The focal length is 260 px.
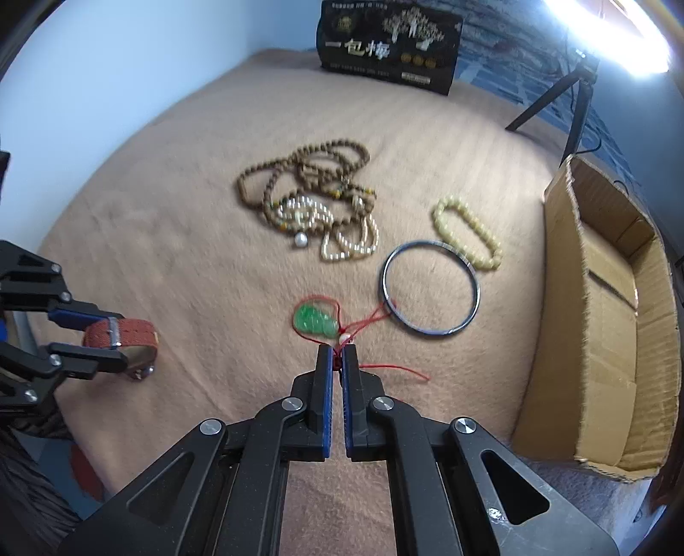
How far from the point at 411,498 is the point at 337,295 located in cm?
13.4

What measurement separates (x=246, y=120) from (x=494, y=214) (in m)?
0.313

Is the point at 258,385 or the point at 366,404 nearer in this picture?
the point at 366,404

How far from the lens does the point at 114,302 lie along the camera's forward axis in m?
0.177

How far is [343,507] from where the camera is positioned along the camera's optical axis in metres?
0.110

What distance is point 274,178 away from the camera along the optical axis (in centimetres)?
20.7

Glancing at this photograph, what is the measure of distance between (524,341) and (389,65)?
1.401 ft

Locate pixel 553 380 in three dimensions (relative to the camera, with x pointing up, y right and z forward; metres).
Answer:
(-0.053, 0.119, 0.101)

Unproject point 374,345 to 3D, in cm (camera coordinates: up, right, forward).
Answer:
(-3.6, 2.3, 15.3)

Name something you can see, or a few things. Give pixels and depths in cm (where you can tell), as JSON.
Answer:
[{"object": "dark bangle", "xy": [430, 291]}, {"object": "tan blanket", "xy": [193, 223], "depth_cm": 20.6}, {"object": "black printed box", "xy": [389, 47]}, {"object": "open cardboard box", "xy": [607, 308]}, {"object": "tripod", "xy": [581, 107]}, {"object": "yellow bead bracelet", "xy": [468, 231]}]

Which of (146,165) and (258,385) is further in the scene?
(146,165)

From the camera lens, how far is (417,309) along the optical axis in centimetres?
16.2

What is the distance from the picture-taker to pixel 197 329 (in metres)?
0.163

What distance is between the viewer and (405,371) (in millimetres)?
145

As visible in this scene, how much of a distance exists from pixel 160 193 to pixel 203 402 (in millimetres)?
228

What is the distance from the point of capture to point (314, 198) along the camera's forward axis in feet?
0.682

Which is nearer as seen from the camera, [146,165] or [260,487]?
[260,487]

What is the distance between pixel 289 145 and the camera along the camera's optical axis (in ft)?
0.811
